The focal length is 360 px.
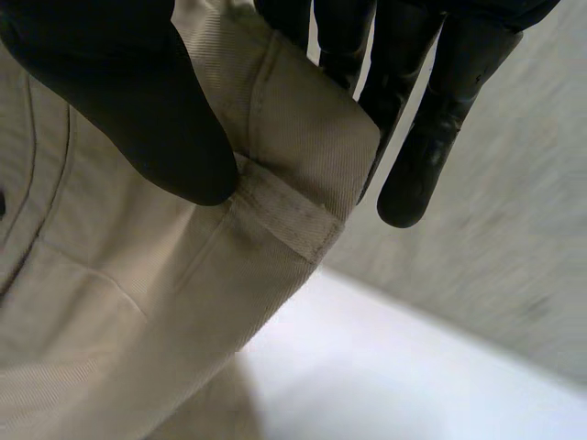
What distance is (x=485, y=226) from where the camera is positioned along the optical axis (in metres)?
0.483

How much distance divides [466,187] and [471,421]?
0.302 meters

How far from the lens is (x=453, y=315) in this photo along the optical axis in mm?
504

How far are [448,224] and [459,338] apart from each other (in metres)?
0.158

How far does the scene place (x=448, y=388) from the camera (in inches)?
13.64

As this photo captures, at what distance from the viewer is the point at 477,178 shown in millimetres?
489

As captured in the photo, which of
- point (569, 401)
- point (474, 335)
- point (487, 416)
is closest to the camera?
point (487, 416)

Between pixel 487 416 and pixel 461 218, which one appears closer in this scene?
pixel 487 416

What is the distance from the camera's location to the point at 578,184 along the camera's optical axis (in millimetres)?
428

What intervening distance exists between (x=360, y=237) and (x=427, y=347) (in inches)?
8.03

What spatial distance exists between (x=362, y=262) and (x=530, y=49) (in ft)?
1.200

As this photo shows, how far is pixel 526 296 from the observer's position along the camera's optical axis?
457 millimetres

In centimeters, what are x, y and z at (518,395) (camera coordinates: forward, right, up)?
(37.8, 24.1, -18.9)

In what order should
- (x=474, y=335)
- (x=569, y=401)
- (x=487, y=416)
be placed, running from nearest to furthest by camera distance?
(x=487, y=416)
(x=569, y=401)
(x=474, y=335)

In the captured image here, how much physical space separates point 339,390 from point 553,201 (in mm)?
359

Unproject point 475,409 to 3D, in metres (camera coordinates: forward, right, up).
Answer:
(0.324, 0.168, -0.175)

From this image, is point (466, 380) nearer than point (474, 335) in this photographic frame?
Yes

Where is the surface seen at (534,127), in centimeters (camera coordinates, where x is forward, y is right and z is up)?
(45.2, 30.8, 11.3)

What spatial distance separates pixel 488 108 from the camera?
0.481 metres

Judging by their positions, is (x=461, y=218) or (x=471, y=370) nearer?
(x=471, y=370)

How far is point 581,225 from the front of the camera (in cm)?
42.6

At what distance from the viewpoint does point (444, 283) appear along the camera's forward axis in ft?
1.678

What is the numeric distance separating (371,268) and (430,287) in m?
0.092
